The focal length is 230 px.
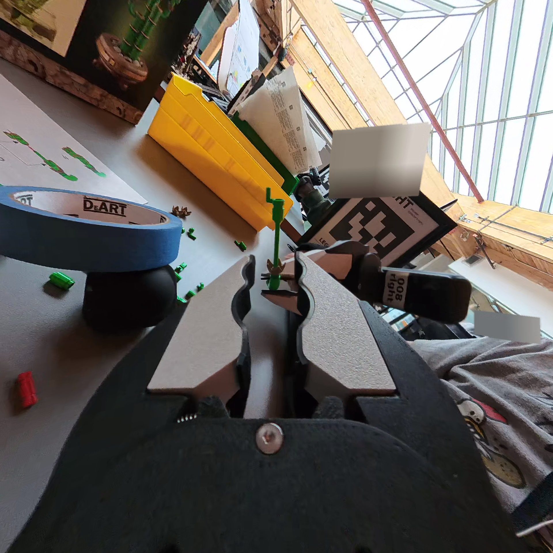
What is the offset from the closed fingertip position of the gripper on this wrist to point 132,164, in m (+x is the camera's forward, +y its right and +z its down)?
(0.150, -0.187, -0.132)

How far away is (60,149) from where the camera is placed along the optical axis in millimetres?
221

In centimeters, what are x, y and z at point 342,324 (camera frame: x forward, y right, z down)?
(8.4, 2.4, 1.7)

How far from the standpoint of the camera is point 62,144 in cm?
22.7

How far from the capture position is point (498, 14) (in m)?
4.271

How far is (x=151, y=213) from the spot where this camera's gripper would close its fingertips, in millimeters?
112

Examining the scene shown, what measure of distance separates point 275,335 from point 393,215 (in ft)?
1.557

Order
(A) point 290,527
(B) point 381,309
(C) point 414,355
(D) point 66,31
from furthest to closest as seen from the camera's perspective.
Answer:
(B) point 381,309 → (D) point 66,31 → (C) point 414,355 → (A) point 290,527

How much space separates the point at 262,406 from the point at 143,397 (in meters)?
0.169

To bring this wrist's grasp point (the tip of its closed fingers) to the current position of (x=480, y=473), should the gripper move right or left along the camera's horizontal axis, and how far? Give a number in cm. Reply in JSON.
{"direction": "right", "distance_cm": 4.3}

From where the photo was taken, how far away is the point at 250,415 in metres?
0.191

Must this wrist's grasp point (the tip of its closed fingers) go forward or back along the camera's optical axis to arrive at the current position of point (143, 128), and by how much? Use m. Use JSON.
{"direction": "forward", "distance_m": 0.252}

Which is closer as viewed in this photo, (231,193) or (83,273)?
(83,273)

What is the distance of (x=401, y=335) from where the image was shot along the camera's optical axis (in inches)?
71.71

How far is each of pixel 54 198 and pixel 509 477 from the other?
1.474 feet

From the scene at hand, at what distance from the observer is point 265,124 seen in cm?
71.5

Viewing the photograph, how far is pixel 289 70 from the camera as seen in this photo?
0.627 meters

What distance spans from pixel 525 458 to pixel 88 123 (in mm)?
597

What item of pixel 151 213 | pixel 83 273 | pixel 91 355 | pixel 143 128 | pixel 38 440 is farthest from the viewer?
pixel 143 128

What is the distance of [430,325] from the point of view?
1.626 metres

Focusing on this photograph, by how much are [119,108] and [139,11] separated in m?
0.118

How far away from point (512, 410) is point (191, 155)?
573 millimetres

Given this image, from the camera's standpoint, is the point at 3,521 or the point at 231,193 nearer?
the point at 3,521

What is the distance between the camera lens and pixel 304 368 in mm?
71

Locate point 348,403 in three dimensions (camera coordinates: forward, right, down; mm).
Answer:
(63, 20, 35)

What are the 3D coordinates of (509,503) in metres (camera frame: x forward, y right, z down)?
(0.205, 0.206, 0.201)

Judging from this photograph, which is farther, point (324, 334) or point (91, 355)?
point (91, 355)
